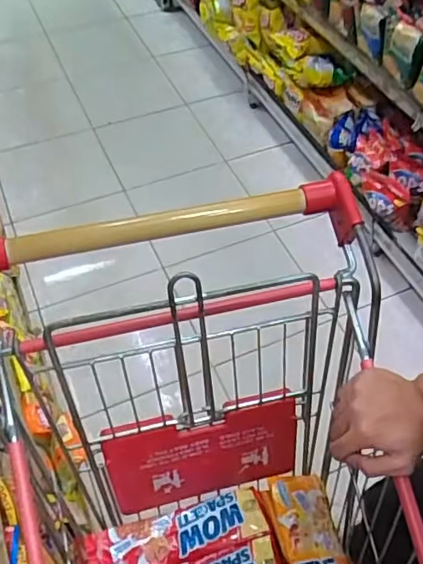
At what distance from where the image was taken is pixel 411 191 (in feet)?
5.415

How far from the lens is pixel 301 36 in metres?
1.932

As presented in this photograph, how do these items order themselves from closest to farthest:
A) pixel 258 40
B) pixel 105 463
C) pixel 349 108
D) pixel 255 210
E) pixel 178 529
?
pixel 255 210
pixel 105 463
pixel 178 529
pixel 349 108
pixel 258 40

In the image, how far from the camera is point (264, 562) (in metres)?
0.739

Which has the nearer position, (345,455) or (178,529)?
(345,455)

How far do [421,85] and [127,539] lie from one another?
1229 millimetres

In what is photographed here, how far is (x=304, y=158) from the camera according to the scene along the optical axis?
217.4cm

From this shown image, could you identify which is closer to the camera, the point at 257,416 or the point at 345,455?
the point at 345,455

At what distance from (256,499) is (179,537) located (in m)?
0.122

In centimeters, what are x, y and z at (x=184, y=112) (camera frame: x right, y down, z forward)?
(-11.3, -74.2, 244.4)

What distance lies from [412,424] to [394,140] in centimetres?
140.6

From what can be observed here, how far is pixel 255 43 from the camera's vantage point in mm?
2282

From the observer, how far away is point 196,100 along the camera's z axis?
2477mm

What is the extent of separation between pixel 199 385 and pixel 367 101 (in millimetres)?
1494

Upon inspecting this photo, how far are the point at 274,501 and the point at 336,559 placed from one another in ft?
0.370

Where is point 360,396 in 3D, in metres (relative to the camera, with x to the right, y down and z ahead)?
(0.152, 0.117, 0.551)

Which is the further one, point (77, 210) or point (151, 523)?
point (77, 210)

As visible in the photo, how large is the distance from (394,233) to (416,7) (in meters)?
0.635

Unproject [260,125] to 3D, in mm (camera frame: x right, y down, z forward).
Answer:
(218, -680, 2416)

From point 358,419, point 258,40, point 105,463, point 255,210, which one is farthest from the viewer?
point 258,40

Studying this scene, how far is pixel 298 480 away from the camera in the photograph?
79.4 centimetres

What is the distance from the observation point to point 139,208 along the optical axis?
2.155 m

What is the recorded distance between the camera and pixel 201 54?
273.3 centimetres
